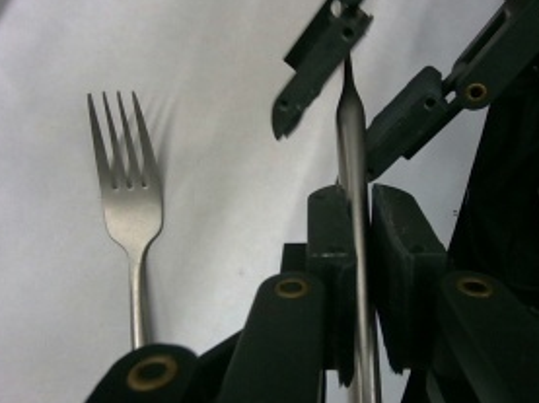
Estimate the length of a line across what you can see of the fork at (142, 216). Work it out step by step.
True size ≈ 2.3 cm
Edge pixels: (105, 222), (163, 213)
Size in pixels = √((163 - 105)² + (222 - 213)²) = 59 px
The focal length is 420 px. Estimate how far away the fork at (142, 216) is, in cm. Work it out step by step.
Distance from the camera = focal length × true size / size in pixels = 420 × 2.3 / 59 = 16.4 cm
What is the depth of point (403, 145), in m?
0.123
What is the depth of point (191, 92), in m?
0.192
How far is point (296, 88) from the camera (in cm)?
12.0
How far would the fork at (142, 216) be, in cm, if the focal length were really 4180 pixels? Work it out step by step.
Distance from the camera = focal length × true size / size in pixels = 4180 × 2.3 / 59 = 162.9 cm
